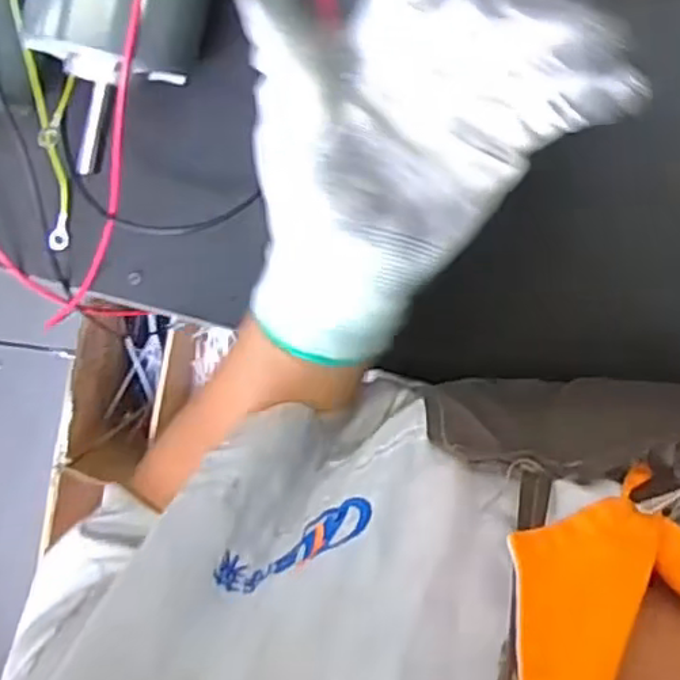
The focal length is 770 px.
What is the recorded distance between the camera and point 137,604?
0.841ft

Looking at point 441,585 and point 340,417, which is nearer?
point 441,585

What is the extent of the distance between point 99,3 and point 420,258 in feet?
0.642

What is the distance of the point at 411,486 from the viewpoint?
0.846 ft

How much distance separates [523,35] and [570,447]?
14.2 cm

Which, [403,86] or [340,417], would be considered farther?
[340,417]

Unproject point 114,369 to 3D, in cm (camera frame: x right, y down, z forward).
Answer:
(-26.5, 3.0, 95.3)

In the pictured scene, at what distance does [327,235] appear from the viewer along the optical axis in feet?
0.938

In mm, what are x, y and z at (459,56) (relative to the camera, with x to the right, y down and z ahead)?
(42, -100, 258)

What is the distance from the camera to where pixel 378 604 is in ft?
0.754

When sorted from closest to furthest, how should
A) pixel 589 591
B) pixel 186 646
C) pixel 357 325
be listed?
pixel 589 591 → pixel 186 646 → pixel 357 325

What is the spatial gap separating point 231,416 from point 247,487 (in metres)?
0.059

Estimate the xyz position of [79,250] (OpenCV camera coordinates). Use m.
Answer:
(-0.151, -0.054, 0.457)

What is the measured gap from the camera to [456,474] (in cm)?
26.0

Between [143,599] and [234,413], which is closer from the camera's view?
[143,599]

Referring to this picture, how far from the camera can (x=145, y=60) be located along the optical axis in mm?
364

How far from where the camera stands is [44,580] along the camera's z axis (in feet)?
1.212

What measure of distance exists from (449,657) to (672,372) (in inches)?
9.26

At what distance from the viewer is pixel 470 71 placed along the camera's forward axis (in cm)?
26.1

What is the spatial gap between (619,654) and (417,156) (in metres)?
0.168

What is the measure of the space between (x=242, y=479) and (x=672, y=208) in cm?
24.3

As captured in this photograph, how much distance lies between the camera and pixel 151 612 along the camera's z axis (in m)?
0.254

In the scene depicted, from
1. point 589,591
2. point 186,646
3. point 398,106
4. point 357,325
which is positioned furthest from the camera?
point 357,325
